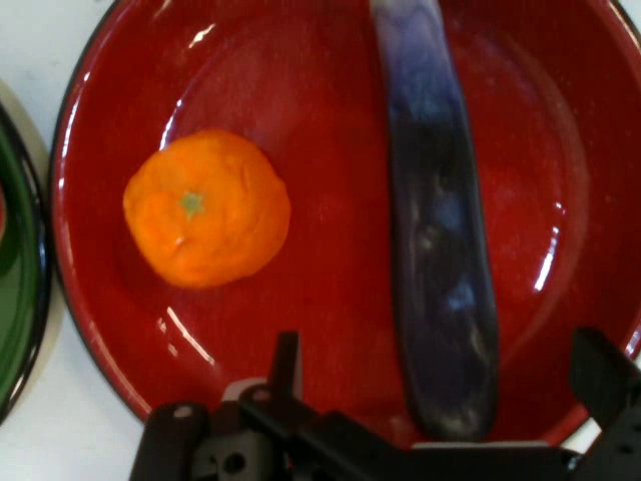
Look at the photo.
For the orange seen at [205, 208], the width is 63 mm.
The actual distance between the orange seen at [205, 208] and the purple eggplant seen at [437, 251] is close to 89 mm.
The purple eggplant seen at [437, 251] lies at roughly 233 mm from the camera.
